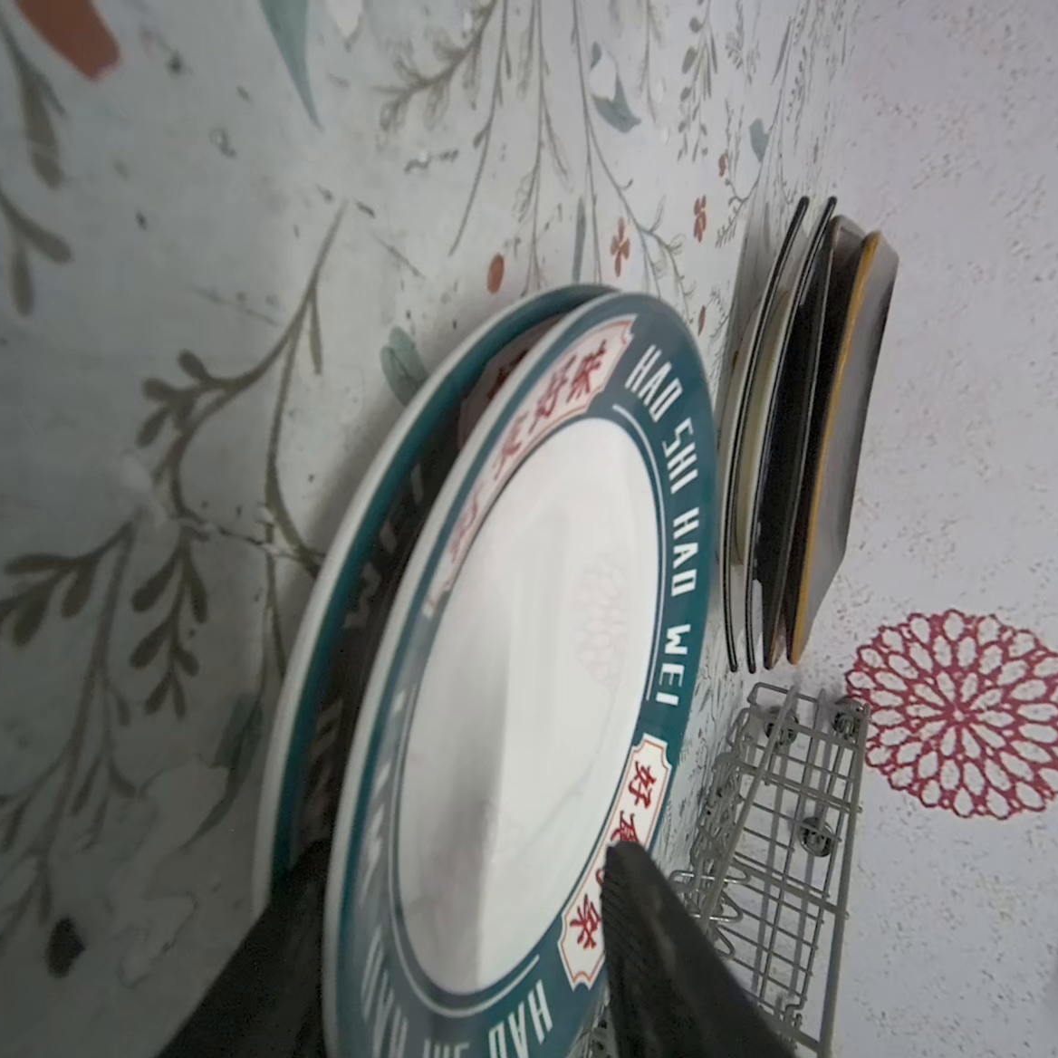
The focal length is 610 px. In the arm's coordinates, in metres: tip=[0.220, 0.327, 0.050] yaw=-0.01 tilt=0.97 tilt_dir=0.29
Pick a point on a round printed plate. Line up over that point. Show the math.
Round printed plate: at (521, 726)
Spot straight below the gripper: (396, 835)
Gap right in the picture ≈ 0.049 m
Gap up in the picture ≈ -0.006 m (measured parallel to the ground, though from here the point appears above the landing spot)
Picture right, in the arm's axes = (cos(yaw), sin(yaw)) = (cos(-0.01), sin(-0.01)) = (1.000, -0.010)
Picture up, in the arm's axes = (-sin(yaw), cos(yaw)) = (0.010, 1.000)
Move = gap right * picture right + gap up * picture up = 0.049 * (1.000, -0.010) + (-0.006) * (0.010, 1.000) = (0.049, -0.006) m
New position = tip + move = (0.220, 0.327) + (0.049, -0.006) = (0.269, 0.321) m
Distance to move = sqrt(0.049^2 + (-0.006)^2) = 0.049 m
Lined up already (within 0.02 m)? 0.049 >= 0.02, so no
